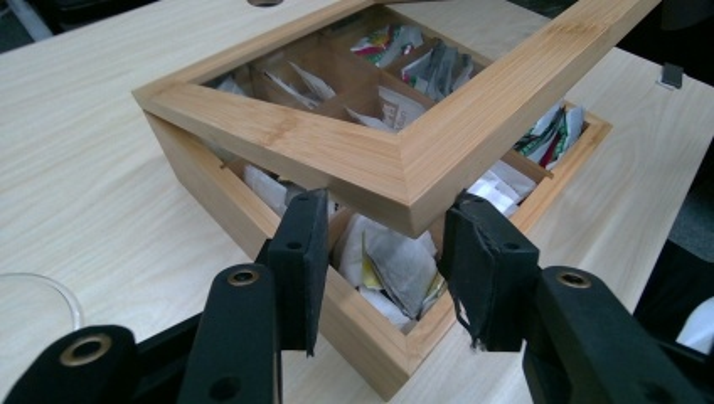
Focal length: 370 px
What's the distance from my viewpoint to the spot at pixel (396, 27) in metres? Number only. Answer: 0.325
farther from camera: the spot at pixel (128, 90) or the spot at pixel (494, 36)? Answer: spot at pixel (494, 36)
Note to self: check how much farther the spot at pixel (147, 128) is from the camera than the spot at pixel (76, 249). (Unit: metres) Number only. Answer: 0.074
